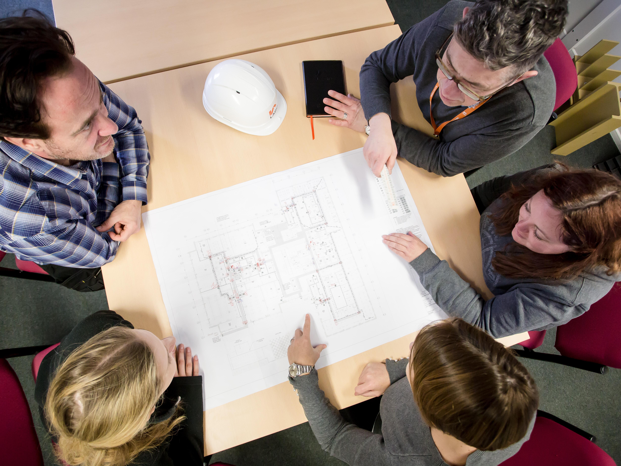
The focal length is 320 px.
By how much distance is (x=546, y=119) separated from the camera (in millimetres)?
899

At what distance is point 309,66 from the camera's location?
3.68 ft

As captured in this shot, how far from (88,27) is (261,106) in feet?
2.45

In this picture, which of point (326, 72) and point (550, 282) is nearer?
point (550, 282)

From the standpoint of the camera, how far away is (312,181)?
106 cm

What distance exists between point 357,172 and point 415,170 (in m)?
0.21

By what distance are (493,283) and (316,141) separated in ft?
2.38

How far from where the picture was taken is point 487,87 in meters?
0.79

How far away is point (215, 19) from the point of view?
45.3 inches

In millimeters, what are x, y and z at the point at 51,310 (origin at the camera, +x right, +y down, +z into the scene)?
(-1338, 401, 1622)

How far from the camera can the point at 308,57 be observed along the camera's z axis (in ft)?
3.74

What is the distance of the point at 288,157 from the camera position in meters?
1.07

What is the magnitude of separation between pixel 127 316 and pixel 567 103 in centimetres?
246

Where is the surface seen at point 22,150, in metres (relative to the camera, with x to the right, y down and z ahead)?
(-0.69, -0.20, 0.75)

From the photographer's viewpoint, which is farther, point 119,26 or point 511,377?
point 119,26

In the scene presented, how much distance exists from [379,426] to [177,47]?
5.05 feet

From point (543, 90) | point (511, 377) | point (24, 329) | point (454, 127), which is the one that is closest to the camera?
point (511, 377)

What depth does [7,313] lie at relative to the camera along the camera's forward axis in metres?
1.62

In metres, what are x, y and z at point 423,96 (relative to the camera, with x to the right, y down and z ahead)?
(0.39, -0.47, 1.11)

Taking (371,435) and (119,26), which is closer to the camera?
(371,435)

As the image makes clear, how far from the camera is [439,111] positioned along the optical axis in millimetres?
1068

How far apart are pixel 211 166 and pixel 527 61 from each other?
2.92ft

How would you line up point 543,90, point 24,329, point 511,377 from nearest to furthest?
point 511,377
point 543,90
point 24,329
